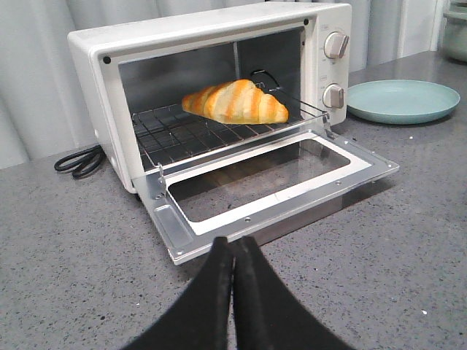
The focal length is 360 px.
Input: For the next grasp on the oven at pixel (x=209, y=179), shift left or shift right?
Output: left
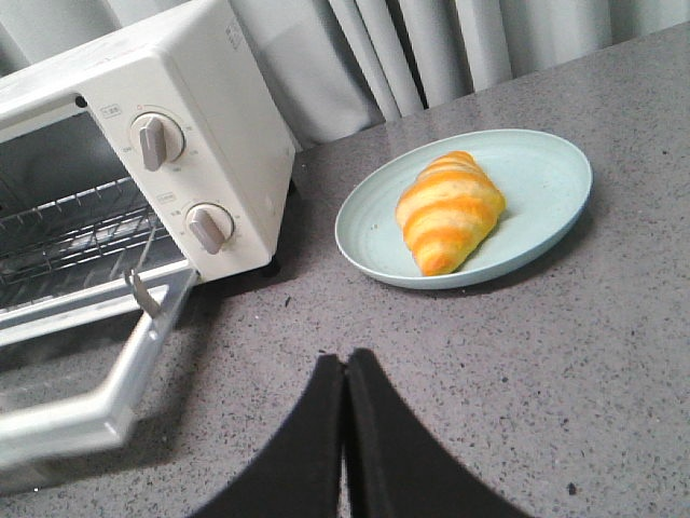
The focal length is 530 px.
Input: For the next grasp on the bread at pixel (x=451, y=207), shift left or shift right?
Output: right
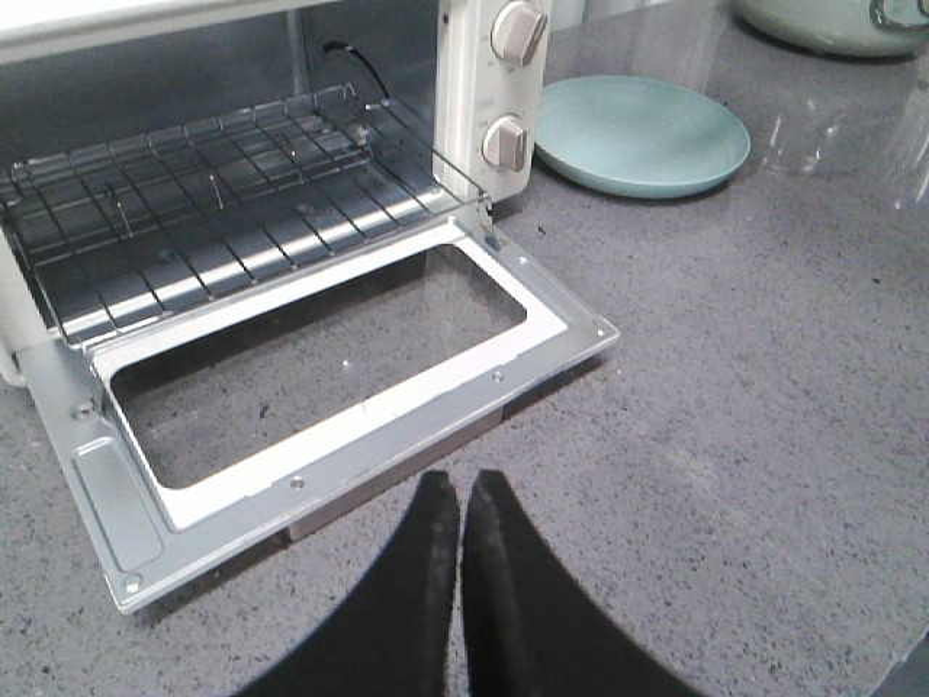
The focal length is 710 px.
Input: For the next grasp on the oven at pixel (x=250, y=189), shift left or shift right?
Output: left
